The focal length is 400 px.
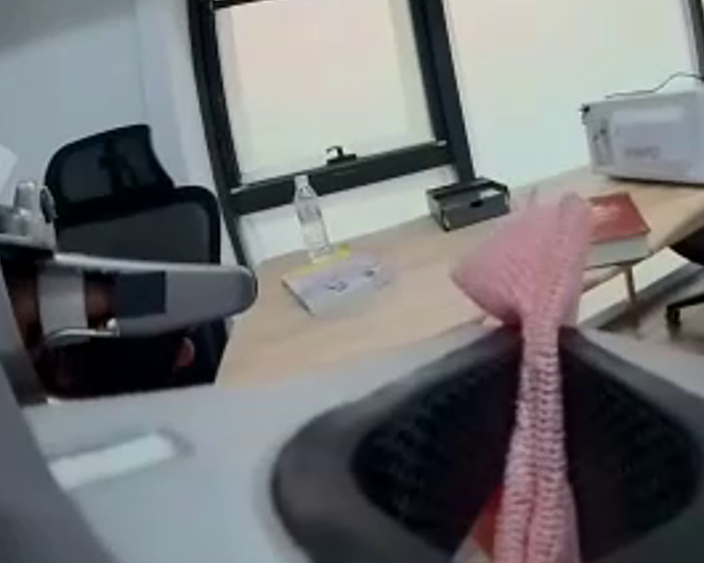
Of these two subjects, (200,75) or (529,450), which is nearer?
(529,450)

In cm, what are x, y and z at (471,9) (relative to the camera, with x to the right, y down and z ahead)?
(43.5, -115.6, 142.5)

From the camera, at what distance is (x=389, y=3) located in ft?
4.634

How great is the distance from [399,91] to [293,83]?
0.426m

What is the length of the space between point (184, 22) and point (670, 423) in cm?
169.2

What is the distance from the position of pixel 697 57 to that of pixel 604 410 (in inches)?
105.72

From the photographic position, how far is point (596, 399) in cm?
8.3

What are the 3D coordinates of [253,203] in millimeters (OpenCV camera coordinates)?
(-373, -275, 1601)

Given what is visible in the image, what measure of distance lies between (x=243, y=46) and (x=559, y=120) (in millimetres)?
1430

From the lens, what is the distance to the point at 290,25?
1441 millimetres

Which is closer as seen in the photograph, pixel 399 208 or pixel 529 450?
pixel 529 450

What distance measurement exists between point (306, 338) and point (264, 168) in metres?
1.038

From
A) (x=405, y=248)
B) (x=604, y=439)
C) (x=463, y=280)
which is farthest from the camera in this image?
(x=405, y=248)

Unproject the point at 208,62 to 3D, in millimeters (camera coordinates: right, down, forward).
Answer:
(-587, -746, 1437)

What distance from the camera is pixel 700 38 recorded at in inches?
55.62

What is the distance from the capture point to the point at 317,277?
3.242 feet

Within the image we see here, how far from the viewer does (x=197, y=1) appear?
1.337 m

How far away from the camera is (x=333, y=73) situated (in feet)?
4.964

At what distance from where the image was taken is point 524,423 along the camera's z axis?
0.349ft

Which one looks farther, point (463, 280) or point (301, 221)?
point (301, 221)

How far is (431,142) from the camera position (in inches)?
61.62

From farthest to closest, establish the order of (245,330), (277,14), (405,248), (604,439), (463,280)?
1. (277,14)
2. (405,248)
3. (245,330)
4. (463,280)
5. (604,439)

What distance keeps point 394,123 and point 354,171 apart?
0.260 m
